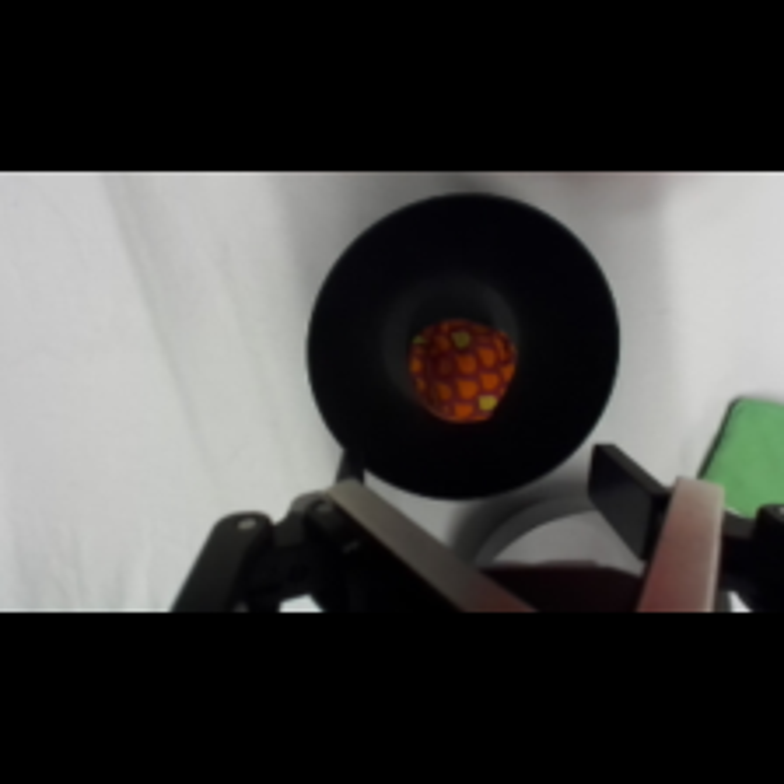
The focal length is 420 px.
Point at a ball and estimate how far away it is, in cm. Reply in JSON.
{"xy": [463, 369], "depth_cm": 28.2}
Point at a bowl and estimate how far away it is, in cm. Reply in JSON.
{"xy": [351, 358], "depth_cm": 27.9}
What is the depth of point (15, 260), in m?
0.294
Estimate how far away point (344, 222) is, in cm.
28.2
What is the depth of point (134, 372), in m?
0.309
